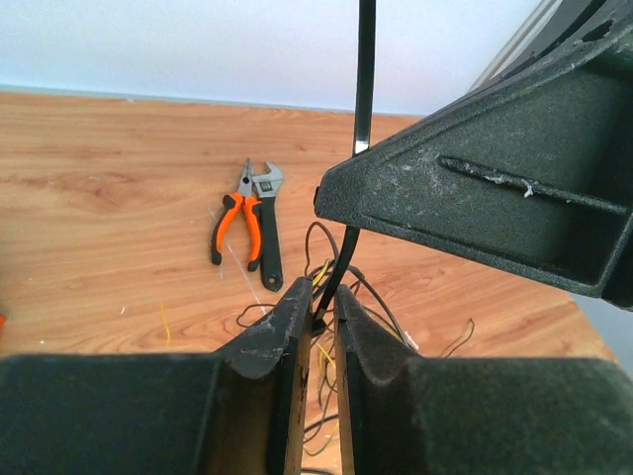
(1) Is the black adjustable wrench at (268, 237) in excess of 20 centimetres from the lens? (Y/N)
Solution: Y
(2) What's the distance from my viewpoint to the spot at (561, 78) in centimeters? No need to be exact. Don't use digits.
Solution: Ten centimetres
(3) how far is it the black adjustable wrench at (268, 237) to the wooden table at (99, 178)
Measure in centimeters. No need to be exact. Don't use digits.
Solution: Twenty centimetres
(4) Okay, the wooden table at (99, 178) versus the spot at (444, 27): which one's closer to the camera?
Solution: The wooden table at (99, 178)
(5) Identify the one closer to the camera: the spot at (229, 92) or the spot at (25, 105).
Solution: The spot at (25, 105)
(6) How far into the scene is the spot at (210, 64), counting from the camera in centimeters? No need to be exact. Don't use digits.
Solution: Fifty-four centimetres
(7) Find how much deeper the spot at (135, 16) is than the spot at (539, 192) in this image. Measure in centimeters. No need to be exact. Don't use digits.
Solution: Thirty-four centimetres
